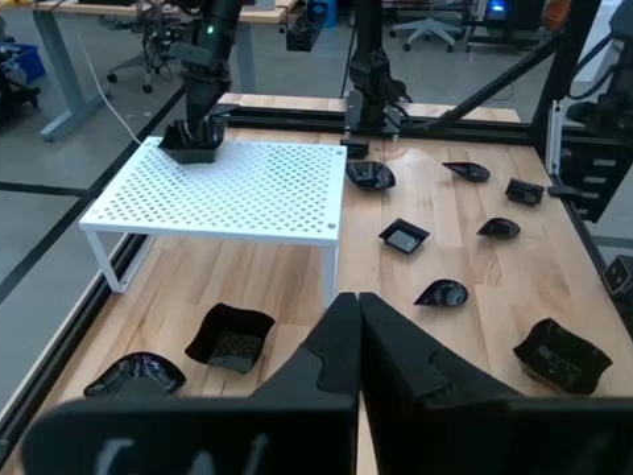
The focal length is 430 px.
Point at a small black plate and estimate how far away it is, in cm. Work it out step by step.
Location: (404, 236)
Edges: (388, 228), (419, 243)
Size in the image = sqrt((419 - 388)**2 + (243 - 228)**2) = 34 px
True size ~ 5.6 cm
Distance = focal length * true size / size in the image = 430 * 5.6 / 34 = 70.8 cm
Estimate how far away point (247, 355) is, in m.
0.512
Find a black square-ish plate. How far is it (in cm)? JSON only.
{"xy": [562, 360], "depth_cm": 50.5}
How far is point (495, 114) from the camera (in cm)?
104.8
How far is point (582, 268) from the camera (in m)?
0.667
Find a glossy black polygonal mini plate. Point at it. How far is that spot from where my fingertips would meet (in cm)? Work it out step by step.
Where the fingertips would meet: at (361, 316), depth ~ 11.0 cm
Glossy black polygonal mini plate: at (143, 376), depth ~ 48.3 cm
Ahead = object depth - fingertip depth = 48.3 - 11.0 = 37.3 cm
Right of the fingertips ~ -21.3 cm
Down from the fingertips ~ 13.4 cm
Straight-line distance = sqrt(ahead**2 + right**2 + down**2) = sqrt(37.3**2 + (-21.3)**2 + 13.4**2) = 45.0 cm
